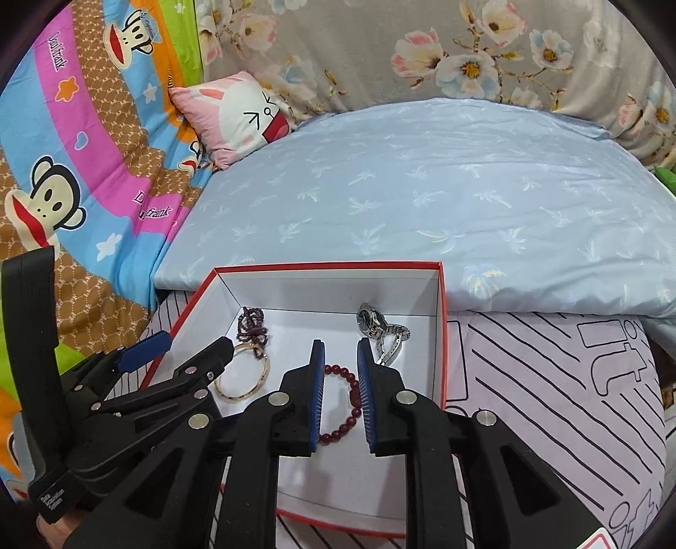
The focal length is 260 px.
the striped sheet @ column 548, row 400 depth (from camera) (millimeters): 139
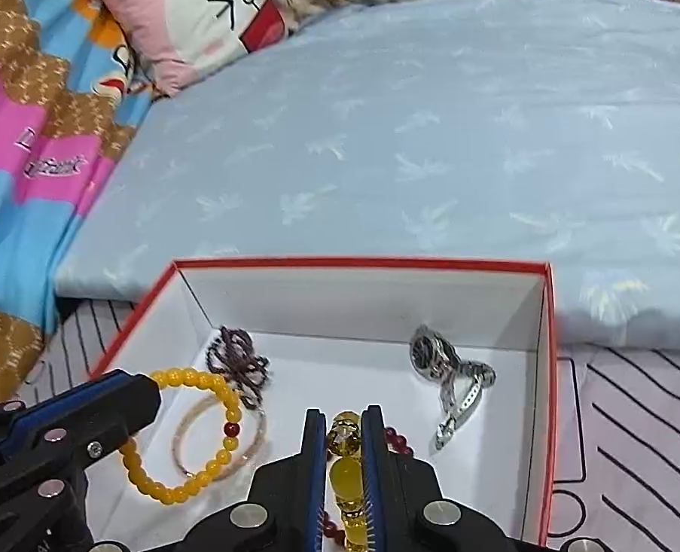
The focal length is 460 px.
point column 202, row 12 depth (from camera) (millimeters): 716
